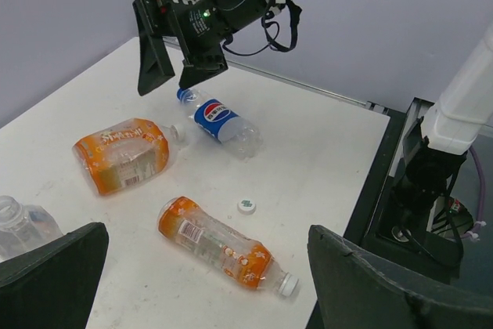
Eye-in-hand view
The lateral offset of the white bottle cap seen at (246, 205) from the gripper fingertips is 4.9 centimeters to the right.
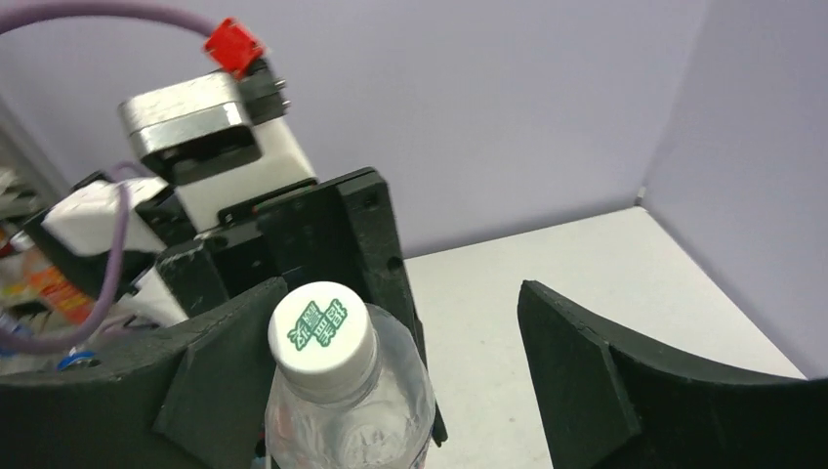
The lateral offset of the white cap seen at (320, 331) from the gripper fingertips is 2.2 centimeters to the left.
